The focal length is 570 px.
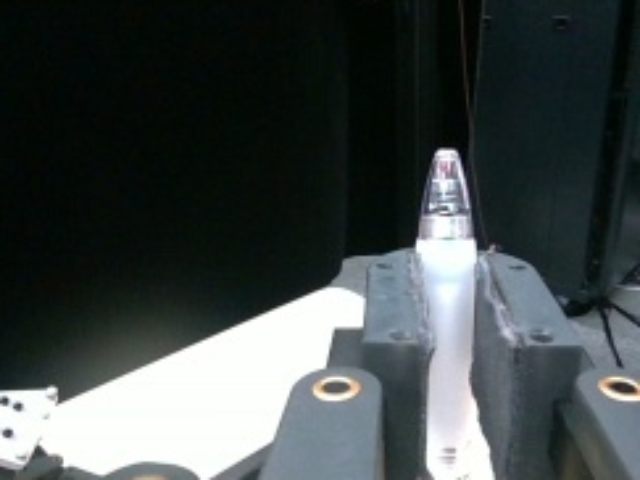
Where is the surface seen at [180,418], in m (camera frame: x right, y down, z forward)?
(-0.113, 0.147, 0.484)

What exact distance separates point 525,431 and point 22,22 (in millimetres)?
916

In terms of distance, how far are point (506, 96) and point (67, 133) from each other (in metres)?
1.175

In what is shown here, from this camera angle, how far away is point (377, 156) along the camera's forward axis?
1.794m

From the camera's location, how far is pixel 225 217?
3.546ft

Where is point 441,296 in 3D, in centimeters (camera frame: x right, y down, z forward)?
(2.2, 1.0, 10.1)

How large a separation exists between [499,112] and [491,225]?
0.356 meters

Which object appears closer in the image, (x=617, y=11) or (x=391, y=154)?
(x=617, y=11)

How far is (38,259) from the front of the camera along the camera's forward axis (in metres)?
0.922

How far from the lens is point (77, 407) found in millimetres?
511

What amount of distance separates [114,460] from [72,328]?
0.587m

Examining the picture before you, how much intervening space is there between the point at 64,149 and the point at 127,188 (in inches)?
4.26

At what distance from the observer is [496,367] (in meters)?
0.080

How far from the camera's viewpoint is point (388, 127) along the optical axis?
1.732m

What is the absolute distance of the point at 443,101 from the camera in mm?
1716

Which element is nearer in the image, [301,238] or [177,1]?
[177,1]

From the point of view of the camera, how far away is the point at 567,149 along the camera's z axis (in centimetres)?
152.7

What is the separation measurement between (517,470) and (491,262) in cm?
3.5

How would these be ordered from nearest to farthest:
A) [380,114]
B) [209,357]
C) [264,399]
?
[264,399]
[209,357]
[380,114]

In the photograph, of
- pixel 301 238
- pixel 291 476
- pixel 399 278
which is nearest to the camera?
pixel 291 476

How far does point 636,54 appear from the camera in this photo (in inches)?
54.39

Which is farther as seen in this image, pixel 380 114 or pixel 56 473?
pixel 380 114

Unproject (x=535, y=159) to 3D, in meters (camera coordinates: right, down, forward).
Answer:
(0.627, -0.234, 1.601)
